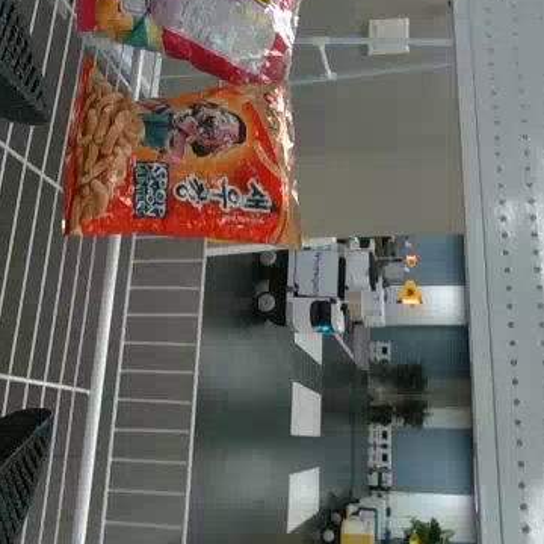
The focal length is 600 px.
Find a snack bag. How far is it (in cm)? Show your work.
Pixel: (191, 165)
Edges: (70, 147), (290, 158)
Span in pixels = √((290 − 70)² + (158 − 147)²) = 220 px
True span ≈ 20.1 cm
Depth = focal length × true span / span in pixels = 600 × 20.1 / 220 = 54.8 cm
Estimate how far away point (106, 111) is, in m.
0.525
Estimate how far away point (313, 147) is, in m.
1.733
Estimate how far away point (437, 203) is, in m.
2.008
